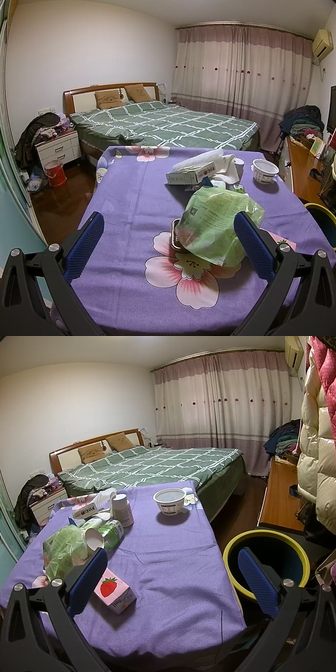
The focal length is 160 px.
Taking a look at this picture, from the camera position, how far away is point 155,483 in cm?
120.5

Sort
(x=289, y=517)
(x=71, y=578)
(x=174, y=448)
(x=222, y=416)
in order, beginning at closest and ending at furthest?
(x=71, y=578) < (x=289, y=517) < (x=222, y=416) < (x=174, y=448)

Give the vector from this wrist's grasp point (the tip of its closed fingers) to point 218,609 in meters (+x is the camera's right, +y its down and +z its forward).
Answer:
(0.071, 0.121, 0.063)

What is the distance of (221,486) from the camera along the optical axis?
1.41m

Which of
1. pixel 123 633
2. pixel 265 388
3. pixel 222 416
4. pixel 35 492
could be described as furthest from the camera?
pixel 222 416

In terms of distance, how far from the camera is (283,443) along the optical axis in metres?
1.61

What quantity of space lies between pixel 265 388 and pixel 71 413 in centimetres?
336.5

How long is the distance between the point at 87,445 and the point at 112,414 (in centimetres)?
86.0

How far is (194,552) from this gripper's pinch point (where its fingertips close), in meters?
0.20

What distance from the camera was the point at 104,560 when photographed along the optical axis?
10.8 centimetres

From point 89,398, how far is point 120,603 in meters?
3.11

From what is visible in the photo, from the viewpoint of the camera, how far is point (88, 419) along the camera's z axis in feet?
7.41

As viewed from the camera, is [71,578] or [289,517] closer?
[71,578]

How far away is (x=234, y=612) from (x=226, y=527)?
1.47 m

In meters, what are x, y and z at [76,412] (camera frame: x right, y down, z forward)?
(-1.567, -1.562, 2.040)

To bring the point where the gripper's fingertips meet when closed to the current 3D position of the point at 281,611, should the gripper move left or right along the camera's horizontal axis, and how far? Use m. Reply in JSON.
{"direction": "right", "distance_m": 0.044}

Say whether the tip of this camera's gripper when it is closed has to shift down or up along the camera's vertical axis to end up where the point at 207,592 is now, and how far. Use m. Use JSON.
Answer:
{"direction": "down", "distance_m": 0.105}

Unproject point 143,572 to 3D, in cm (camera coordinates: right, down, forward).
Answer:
(-4.9, 13.2, 28.8)

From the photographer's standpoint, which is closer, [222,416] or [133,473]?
[133,473]

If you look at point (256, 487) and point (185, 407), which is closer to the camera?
point (256, 487)

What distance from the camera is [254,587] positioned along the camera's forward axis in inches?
3.12

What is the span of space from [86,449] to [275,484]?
2606 millimetres

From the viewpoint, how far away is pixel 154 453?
99.96 inches

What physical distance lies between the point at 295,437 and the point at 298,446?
1.64 meters

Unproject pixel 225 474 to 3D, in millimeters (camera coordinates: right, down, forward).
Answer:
(559, -292, 1475)

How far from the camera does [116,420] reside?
106.11 inches

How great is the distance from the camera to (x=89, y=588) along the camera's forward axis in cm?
8.1
